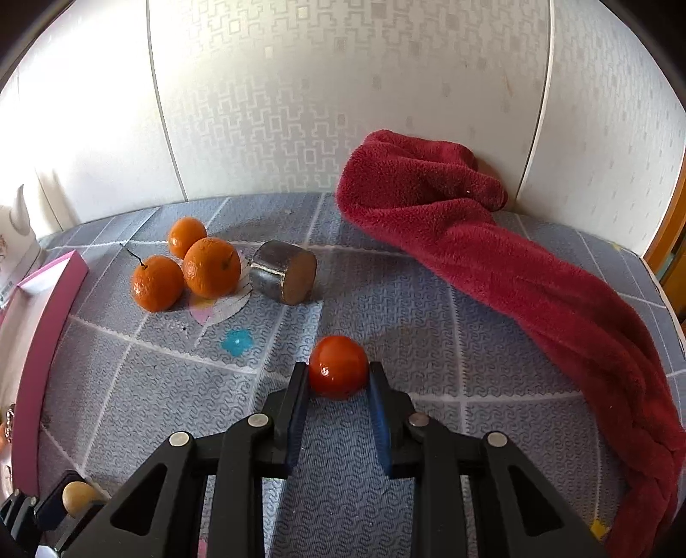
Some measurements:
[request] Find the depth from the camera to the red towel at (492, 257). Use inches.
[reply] 5.0
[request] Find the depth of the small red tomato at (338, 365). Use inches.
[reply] 4.2
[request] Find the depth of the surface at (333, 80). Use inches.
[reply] 6.8
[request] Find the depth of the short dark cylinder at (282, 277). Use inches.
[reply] 5.4
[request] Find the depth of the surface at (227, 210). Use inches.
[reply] 9.6
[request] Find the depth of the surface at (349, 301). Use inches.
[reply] 6.4
